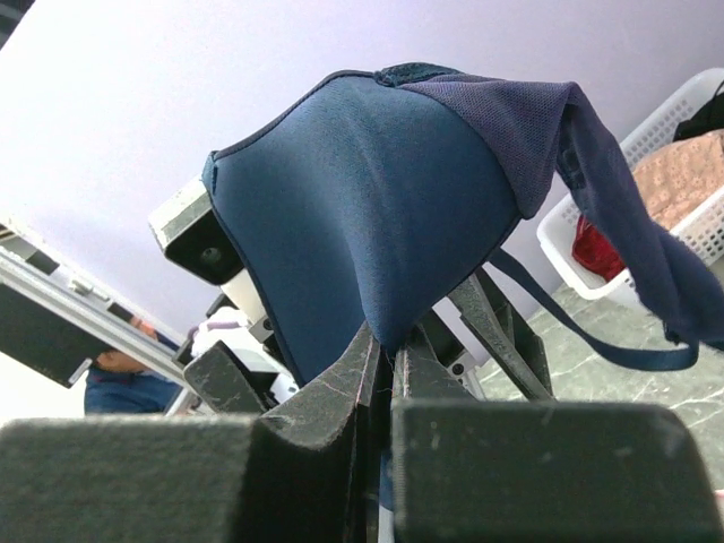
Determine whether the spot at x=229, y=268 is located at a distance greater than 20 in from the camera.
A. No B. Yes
A

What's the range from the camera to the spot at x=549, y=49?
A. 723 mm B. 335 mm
A

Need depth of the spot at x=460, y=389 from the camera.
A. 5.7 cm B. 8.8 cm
B

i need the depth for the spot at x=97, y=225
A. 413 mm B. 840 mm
B

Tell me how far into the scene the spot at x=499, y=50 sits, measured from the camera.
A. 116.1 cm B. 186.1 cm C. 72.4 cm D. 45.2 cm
C

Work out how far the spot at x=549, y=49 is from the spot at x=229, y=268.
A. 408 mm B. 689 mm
B

